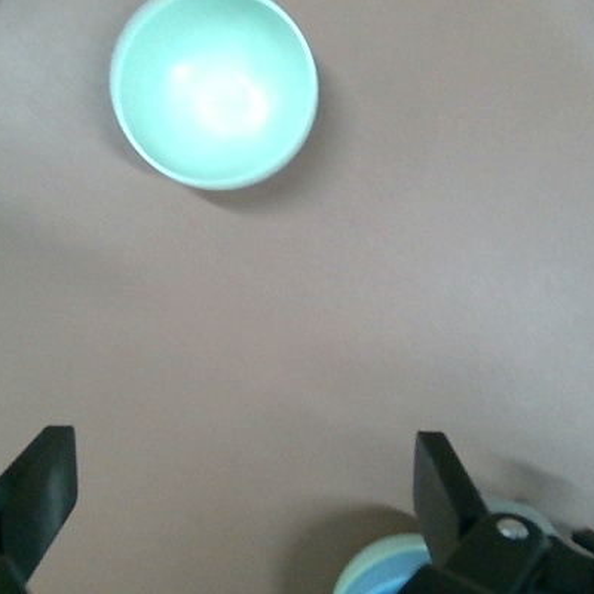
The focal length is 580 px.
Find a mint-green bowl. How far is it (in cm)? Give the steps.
Position in the image: (214, 85)
Endpoints: (142, 157), (286, 13)
Size in pixels = √((286 − 142)² + (157 − 13)²) = 204 px
Physical size ≈ 13.6 cm
Depth = focal length × physical size / size in pixels = 580 × 13.6 / 204 = 38.7 cm
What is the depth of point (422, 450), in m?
0.140
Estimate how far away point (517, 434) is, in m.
0.453
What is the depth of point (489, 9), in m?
0.443
